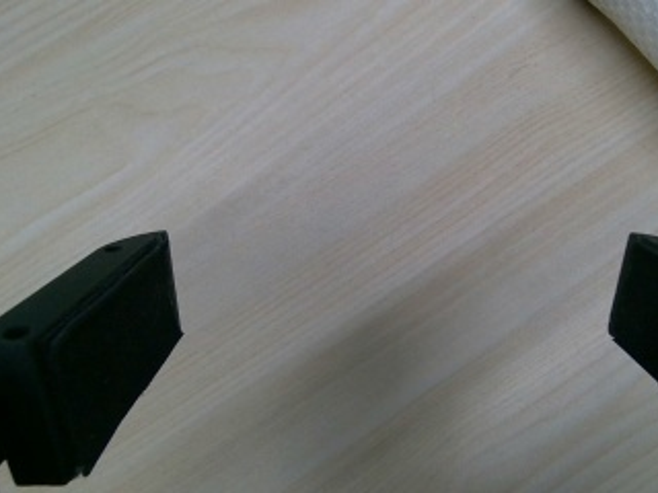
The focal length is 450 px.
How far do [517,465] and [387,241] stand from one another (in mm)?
82

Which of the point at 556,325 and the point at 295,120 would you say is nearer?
the point at 556,325

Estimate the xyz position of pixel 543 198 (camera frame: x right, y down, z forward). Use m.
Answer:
(0.073, -0.016, 0.147)

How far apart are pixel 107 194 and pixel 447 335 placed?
129mm

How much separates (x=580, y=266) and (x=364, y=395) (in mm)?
83

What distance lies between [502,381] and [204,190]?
0.394 feet

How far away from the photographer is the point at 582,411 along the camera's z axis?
0.135m

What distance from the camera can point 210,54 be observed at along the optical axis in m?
0.170

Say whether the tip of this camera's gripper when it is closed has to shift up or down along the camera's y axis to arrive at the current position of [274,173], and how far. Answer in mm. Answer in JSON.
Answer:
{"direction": "up", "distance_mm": 28}

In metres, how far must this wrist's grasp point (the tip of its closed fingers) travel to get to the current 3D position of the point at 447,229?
0.045

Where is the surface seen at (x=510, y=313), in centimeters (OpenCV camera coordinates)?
(6.0, 2.2, 14.2)

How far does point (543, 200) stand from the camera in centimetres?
14.7

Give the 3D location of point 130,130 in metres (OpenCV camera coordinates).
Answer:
(-0.072, -0.043, 0.169)

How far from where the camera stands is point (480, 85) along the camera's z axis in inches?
6.13

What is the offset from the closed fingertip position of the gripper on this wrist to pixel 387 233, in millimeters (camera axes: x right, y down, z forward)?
(2, -7, 41)

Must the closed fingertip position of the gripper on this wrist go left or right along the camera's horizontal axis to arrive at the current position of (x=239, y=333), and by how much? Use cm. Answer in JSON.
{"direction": "left", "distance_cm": 4.8}

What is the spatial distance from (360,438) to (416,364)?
29 mm

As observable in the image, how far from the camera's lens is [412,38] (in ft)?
0.530

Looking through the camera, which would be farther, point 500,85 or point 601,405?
point 500,85

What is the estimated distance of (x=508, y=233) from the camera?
0.480ft

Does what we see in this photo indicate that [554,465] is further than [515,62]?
No

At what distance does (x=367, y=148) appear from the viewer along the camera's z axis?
0.515 feet

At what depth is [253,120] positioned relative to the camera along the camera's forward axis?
0.164 m

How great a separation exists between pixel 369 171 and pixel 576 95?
3.09 inches

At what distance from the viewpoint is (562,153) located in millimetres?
148
